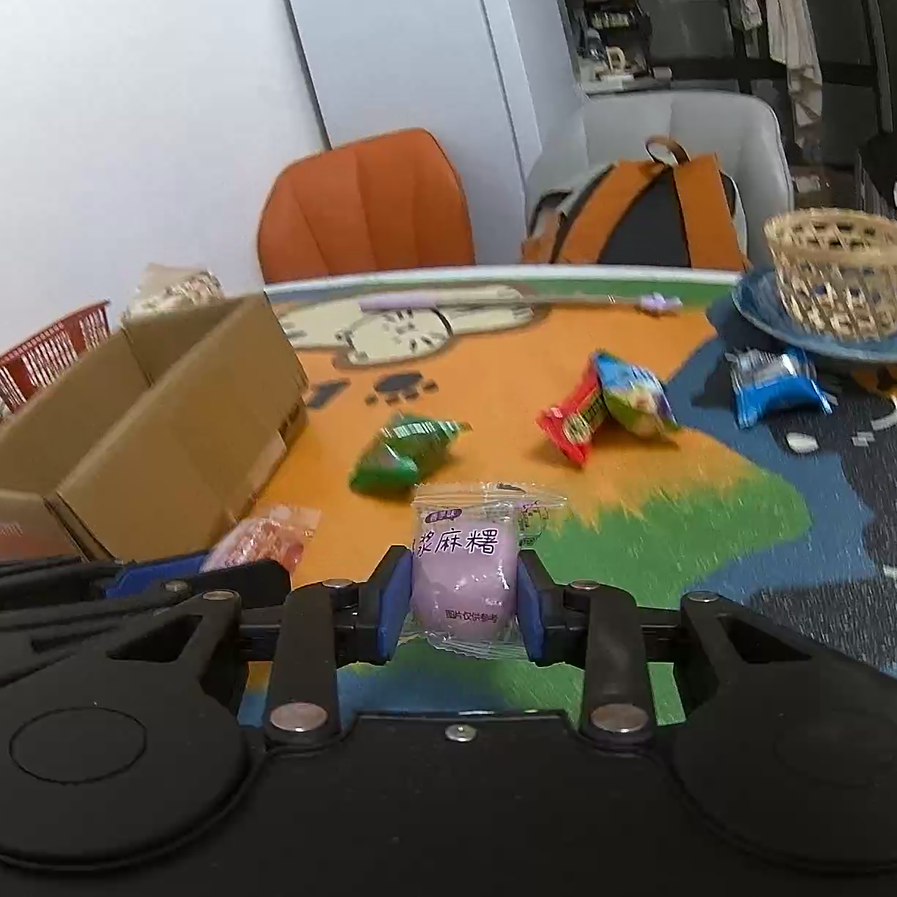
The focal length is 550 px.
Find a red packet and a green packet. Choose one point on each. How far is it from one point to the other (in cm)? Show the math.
Red packet: at (567, 414), depth ≈ 28.5 cm
Green packet: at (406, 447), depth ≈ 28.2 cm
Gap across the image ≈ 8.6 cm
Depth gap = 28.5 - 28.2 = 0.3 cm
Distance = √(gap across the image² + depth gap²) = √(8.6² + 0.3²) = 8.6 cm
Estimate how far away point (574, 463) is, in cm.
28.5
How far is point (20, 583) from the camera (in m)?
0.131
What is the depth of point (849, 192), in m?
2.089
